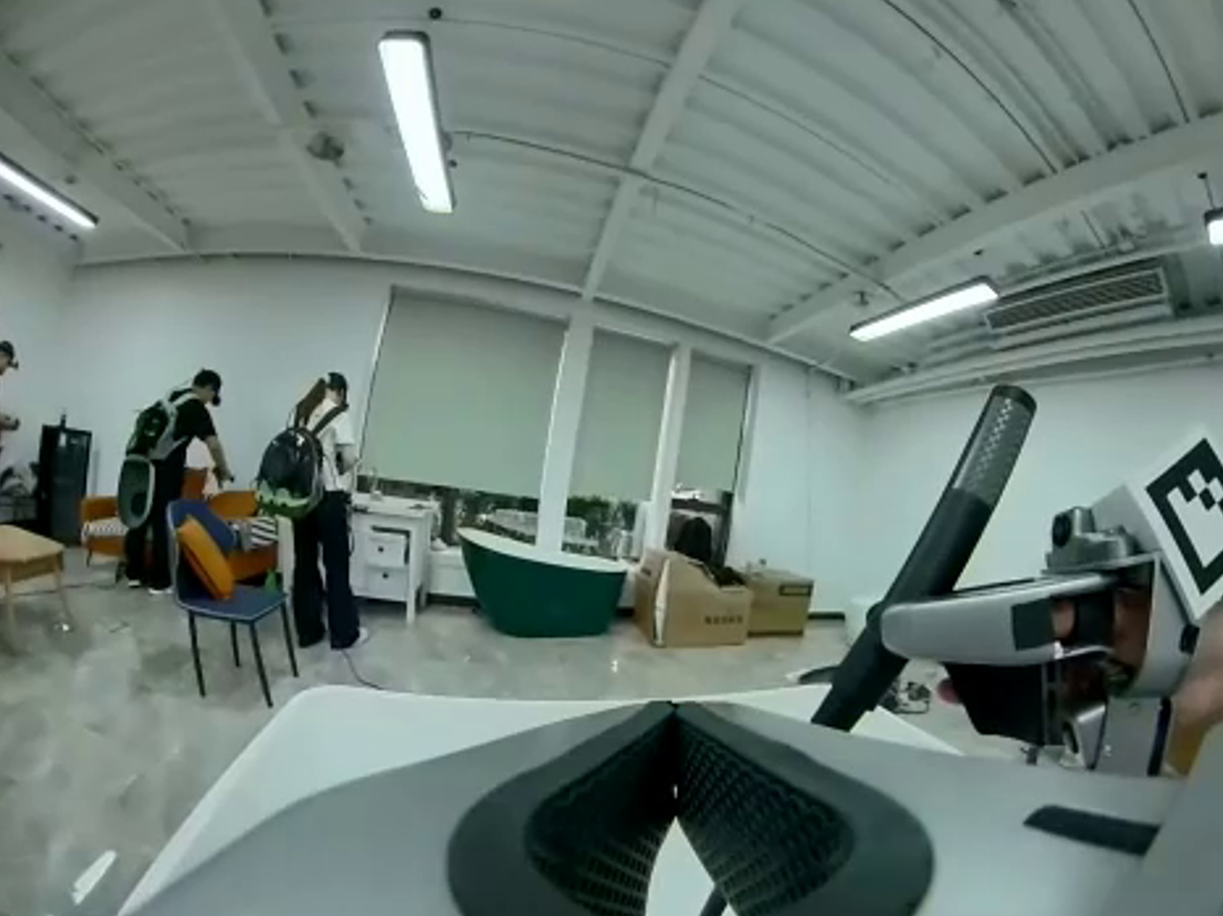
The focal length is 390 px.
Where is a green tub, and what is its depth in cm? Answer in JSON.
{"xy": [541, 581], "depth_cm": 246.9}
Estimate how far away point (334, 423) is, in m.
1.63
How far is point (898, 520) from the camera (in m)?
3.58
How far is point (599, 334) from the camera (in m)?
3.23
